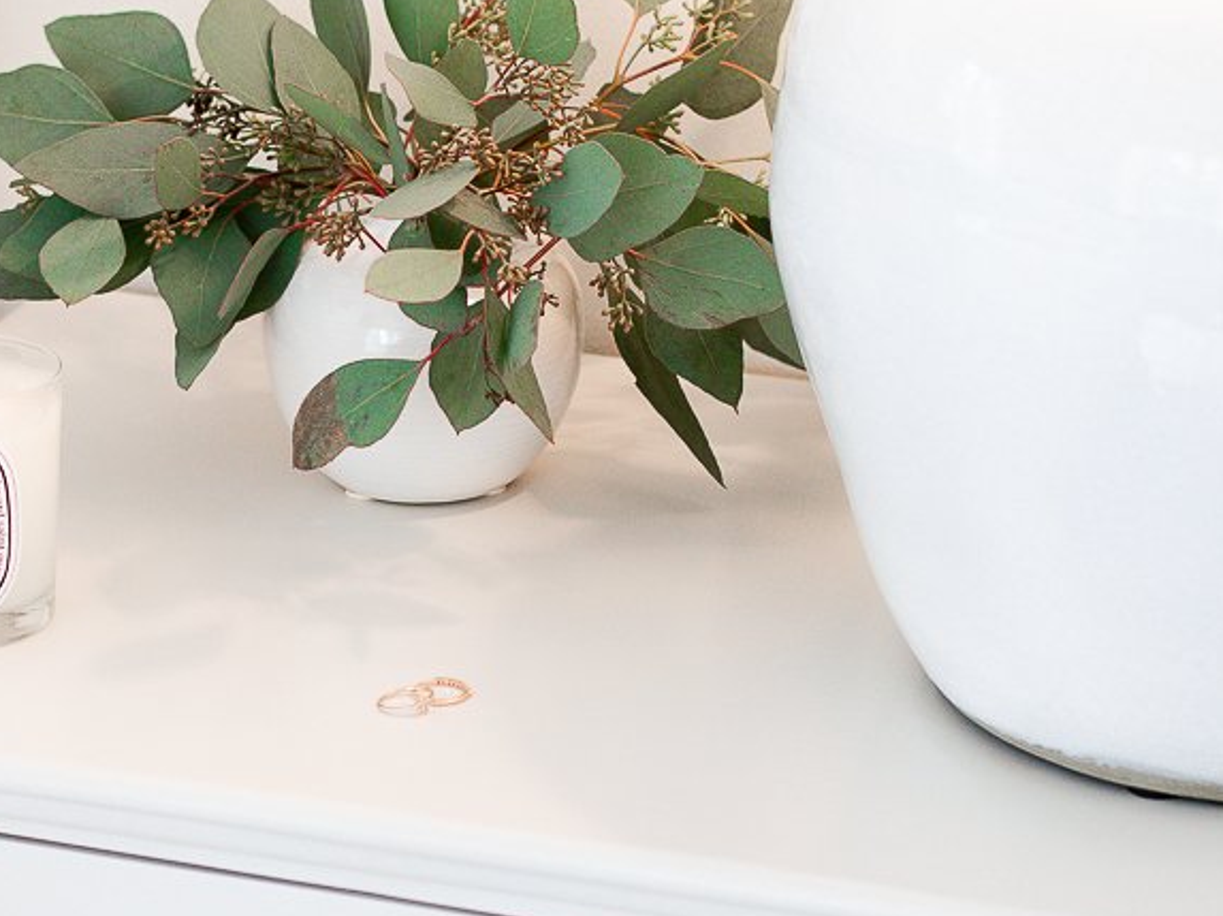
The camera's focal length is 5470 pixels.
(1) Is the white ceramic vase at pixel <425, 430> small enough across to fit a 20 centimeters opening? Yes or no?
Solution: yes
